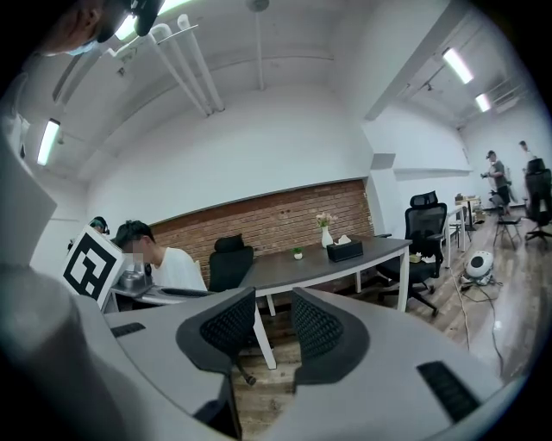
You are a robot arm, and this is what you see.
Using depth, how far is the spot at pixel (155, 212) from the spot at pixel (197, 195) (m)? Round it. Number only.
0.7
please estimate depth for the spot at pixel (182, 211)
Use m. Round it. Number only.
1.4
Work out how far the spot at pixel (301, 301) is from the spot at pixel (250, 133). Use m. Round it. Number only.
1.8
Roughly how far is the spot at pixel (343, 214) from the spot at pixel (182, 211) in the actual scene (m)? Round it. Number only.
1.9
Given the spot at pixel (250, 133) and the spot at pixel (301, 301), return the one closer to the camera.
spot at pixel (301, 301)
